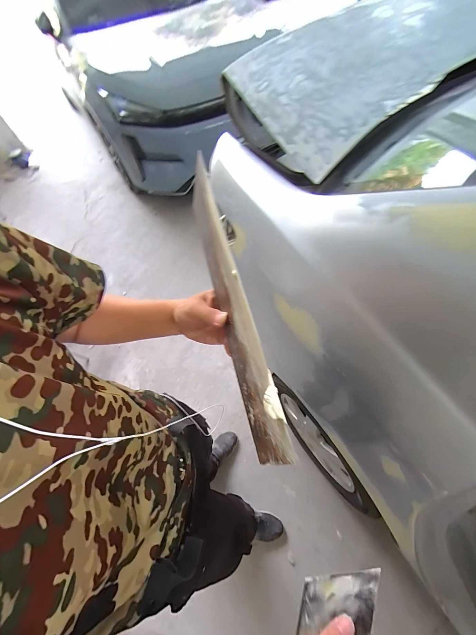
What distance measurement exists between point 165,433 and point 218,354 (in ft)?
3.539

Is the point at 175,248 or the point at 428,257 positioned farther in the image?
the point at 175,248

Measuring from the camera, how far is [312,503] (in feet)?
3.455

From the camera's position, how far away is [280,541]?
104.2cm

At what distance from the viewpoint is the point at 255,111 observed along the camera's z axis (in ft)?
1.932

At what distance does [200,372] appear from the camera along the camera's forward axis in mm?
1461

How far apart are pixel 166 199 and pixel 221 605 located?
2.409 m

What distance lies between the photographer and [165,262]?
194.8cm

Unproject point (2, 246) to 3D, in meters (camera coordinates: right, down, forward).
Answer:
(-0.220, -0.066, 0.228)

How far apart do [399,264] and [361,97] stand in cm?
46.9

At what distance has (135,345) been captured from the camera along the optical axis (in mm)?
1538

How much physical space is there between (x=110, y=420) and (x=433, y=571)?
878 mm

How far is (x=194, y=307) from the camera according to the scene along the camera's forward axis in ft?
1.021

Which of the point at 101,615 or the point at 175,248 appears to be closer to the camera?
the point at 101,615

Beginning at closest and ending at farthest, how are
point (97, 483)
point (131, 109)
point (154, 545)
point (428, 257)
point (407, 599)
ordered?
point (97, 483) < point (154, 545) < point (428, 257) < point (407, 599) < point (131, 109)

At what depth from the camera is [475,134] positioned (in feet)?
2.288

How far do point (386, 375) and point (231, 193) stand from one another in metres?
0.572

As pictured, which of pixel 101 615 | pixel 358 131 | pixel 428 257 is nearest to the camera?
pixel 101 615

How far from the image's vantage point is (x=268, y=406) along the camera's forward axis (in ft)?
0.607

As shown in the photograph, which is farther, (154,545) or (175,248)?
(175,248)

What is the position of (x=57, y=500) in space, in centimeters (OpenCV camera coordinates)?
(-15.6, 15.8, 21.1)

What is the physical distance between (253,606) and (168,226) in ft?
7.629

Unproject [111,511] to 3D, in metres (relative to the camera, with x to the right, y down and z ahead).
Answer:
(-0.136, 0.208, 0.262)
